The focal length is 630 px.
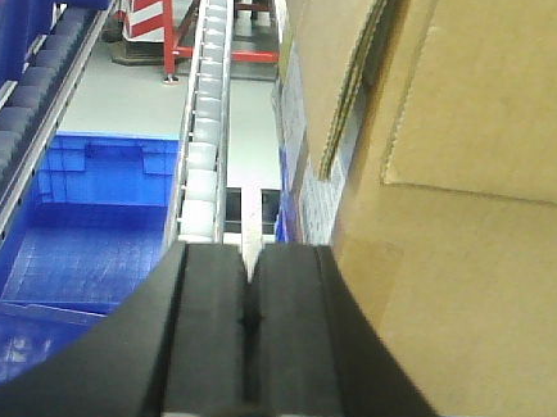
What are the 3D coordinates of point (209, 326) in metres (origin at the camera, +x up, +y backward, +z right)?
(-0.016, -0.090, -0.010)

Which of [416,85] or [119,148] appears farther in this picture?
[119,148]

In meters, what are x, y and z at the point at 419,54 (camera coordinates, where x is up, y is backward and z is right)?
(0.044, -0.181, 0.040)

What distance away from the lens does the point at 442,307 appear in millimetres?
244

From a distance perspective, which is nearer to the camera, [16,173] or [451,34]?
[451,34]

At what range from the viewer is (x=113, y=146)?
1.31 meters

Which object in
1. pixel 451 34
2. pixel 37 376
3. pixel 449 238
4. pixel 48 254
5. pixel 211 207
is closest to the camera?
pixel 37 376

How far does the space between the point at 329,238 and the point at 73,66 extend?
42.9cm

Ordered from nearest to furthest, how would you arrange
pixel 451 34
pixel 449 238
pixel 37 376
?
pixel 37 376 < pixel 451 34 < pixel 449 238

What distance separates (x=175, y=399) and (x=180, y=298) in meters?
0.02

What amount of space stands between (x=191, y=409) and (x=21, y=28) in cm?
49.5

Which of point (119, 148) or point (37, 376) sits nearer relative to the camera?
point (37, 376)

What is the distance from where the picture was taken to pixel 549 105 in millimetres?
190

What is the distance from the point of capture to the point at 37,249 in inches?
42.91

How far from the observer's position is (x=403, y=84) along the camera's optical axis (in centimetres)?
18.7

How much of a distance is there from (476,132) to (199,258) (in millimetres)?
117

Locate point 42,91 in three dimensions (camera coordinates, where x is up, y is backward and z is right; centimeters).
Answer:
(10.0, -52.4, -20.1)

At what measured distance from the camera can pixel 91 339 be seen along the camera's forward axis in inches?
3.15

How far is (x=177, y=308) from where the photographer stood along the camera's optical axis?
0.09 m

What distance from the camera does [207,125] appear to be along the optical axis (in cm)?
51.5

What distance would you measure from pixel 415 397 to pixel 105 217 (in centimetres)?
119.2

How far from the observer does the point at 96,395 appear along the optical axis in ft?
0.22
